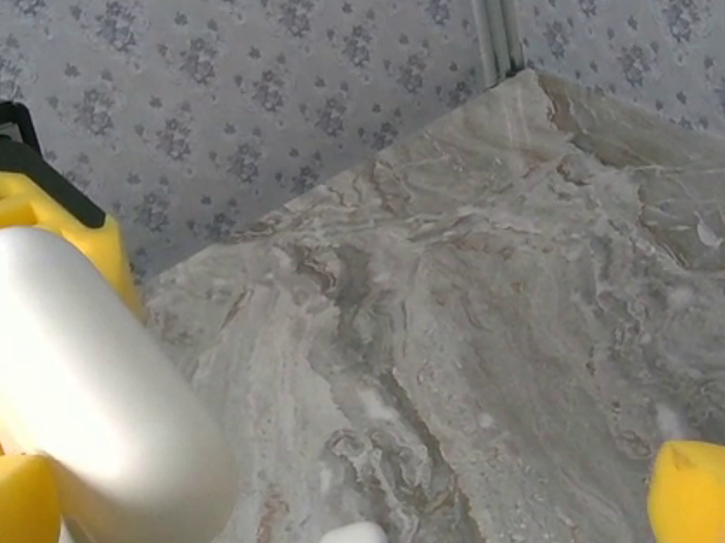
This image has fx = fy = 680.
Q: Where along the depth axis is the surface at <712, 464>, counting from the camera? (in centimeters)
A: I'd estimate 8.5 cm.
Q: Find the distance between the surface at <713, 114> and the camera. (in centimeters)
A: Around 62.7 cm.
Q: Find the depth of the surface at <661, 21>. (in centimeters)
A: That's 61.9 cm.
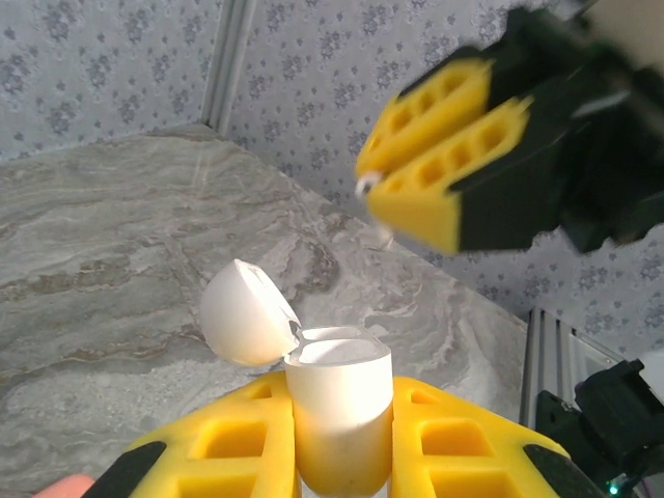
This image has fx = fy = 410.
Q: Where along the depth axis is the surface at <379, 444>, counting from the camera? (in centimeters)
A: I'd estimate 7.4 cm.
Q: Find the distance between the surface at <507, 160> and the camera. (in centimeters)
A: Around 13.0 cm.
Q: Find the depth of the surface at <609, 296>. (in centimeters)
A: That's 66.6 cm.
